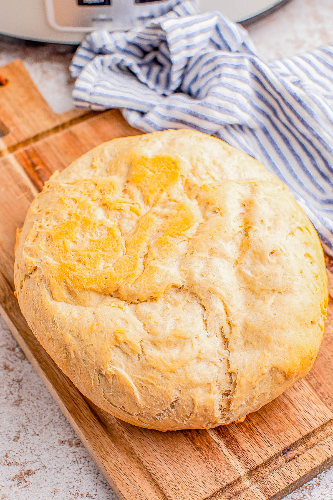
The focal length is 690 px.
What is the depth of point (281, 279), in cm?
44.6
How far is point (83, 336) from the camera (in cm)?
43.8
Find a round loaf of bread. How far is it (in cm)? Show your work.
Position in the image: (171, 280)
Opposite edges: (34, 200), (314, 360)
Size in the image = √((314 - 34)² + (360 - 200)²) = 322 px
Physical size ≈ 21.0 cm
Distance from the camera = focal length × physical size / size in the image = 690 × 21.0 / 322 = 45.0 cm
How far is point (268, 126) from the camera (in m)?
0.590
